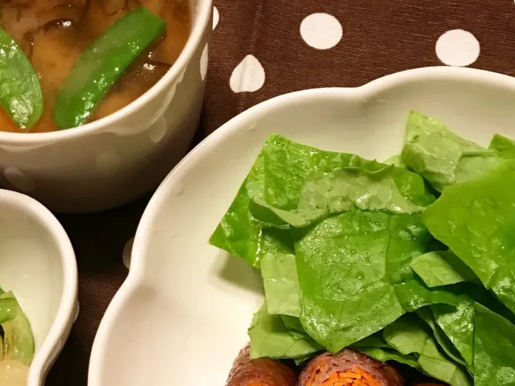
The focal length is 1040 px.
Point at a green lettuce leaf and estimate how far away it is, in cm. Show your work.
Pixel: (273, 191)
Opposite edges: (219, 247), (315, 148)
Span in pixels = √((315 - 219)² + (247 - 148)²) = 138 px
Actual span ≈ 4.2 cm
Distance from the camera = focal length × actual span / span in pixels = 1040 × 4.2 / 138 = 31.7 cm
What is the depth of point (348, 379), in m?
0.299
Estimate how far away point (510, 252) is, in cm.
29.3
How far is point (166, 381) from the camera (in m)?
0.321
